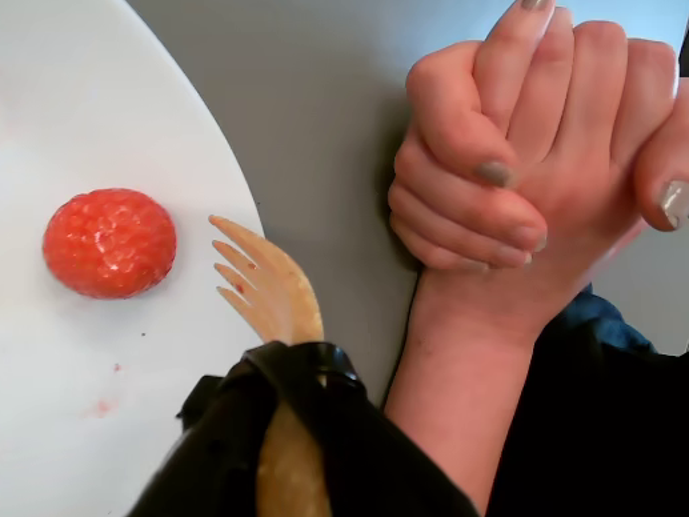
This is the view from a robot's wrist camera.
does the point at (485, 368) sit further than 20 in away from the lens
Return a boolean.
False
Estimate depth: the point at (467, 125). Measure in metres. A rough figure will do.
0.24 m
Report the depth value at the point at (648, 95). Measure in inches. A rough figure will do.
9 in
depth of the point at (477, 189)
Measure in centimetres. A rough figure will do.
25 cm
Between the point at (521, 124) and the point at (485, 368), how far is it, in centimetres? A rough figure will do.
10 cm
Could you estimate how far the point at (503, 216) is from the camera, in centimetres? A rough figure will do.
25 cm
